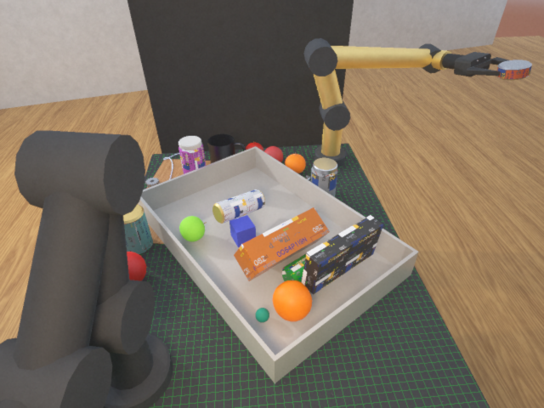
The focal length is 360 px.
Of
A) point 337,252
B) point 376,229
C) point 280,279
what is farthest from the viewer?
point 280,279

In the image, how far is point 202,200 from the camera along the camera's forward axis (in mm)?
1063

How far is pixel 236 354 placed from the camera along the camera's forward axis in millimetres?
691

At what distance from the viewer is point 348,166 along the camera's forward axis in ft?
3.967

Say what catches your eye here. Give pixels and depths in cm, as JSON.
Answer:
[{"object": "box", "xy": [340, 253], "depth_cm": 71.4}, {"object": "mug", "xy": [222, 150], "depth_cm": 115.4}, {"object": "can", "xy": [514, 70], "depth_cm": 104.2}]

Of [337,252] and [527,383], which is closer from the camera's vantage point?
[337,252]

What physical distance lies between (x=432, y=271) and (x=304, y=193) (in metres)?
1.110

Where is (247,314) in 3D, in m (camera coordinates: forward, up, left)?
(0.755, -0.228, 0.050)

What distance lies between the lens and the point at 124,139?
1.496 ft

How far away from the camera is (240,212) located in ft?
2.996

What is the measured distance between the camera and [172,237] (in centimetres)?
83.4

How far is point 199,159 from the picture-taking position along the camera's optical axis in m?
1.058

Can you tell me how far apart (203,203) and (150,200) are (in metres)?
0.145

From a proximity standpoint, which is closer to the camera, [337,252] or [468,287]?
[337,252]

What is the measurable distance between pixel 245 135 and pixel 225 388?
3.364ft

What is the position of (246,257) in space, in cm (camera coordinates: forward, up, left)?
(75.0, -10.9, 5.3)

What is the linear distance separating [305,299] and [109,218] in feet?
1.295

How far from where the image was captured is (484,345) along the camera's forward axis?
4.910 ft
